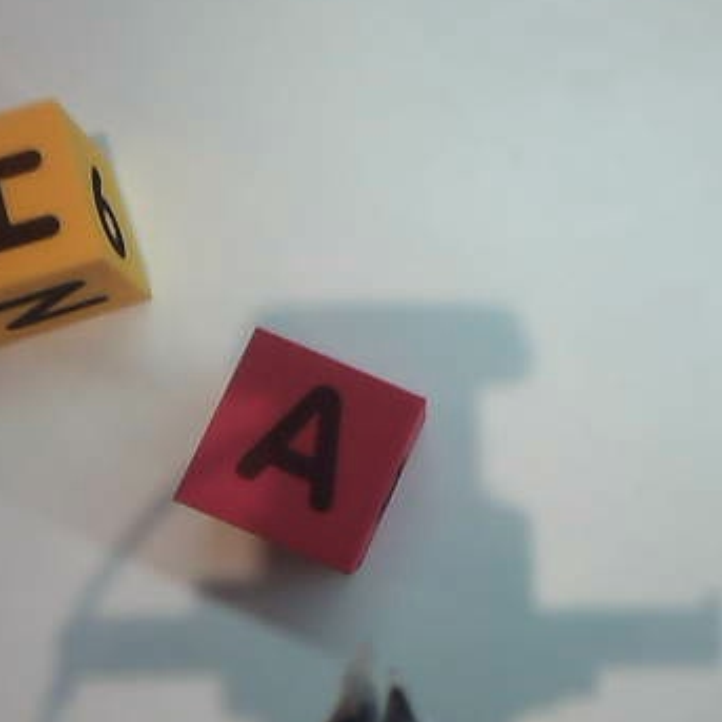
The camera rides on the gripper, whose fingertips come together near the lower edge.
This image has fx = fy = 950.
For the fingers to line up with the yellow block at x=11, y=219, the hand should shift 12.0 centimetres left.
The yellow block at x=11, y=219 lies at roughly 26.4 centimetres from the camera.
